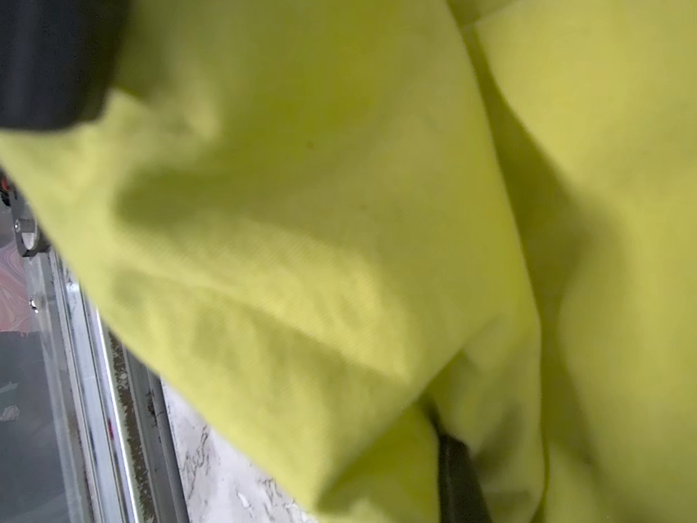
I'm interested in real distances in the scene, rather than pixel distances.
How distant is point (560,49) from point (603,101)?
1.3 cm.
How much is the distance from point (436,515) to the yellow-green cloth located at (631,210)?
6.5 cm.
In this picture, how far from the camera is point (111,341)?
25.6 cm.
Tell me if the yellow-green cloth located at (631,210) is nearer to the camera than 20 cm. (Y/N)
Y.
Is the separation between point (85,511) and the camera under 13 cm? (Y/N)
N.
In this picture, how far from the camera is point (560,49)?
6.6 cm.
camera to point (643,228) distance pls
6.2 cm.
